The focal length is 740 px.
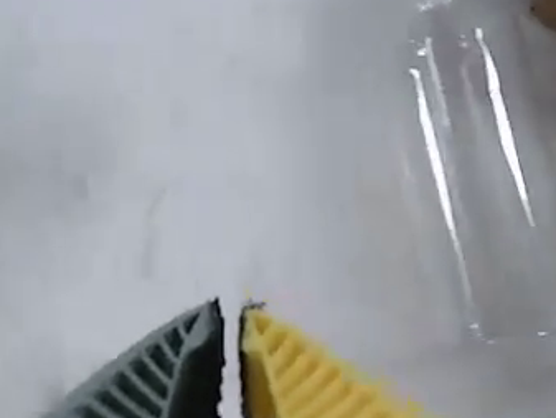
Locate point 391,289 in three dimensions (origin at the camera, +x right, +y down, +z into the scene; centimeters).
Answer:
(3.3, 2.3, 21.4)

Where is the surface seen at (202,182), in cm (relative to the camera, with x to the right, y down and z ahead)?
(-2.2, -0.8, 21.5)

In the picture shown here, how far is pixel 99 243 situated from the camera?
0.213 meters

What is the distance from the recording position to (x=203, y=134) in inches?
8.50

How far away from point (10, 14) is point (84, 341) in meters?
0.098

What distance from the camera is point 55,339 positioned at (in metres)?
0.211

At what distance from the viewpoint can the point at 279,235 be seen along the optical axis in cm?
21.4

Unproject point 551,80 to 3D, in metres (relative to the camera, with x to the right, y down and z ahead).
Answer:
(0.083, -0.039, 0.223)

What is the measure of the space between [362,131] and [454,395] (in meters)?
0.079

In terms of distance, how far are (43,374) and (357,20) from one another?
0.446 ft

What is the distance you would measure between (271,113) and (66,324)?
84mm

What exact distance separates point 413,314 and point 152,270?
2.97 inches

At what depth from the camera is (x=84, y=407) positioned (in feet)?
0.324

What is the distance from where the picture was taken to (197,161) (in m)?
0.215

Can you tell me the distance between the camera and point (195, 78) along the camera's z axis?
217 millimetres

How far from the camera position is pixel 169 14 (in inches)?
8.61

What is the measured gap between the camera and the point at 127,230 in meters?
0.213

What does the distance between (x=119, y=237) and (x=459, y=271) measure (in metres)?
0.098
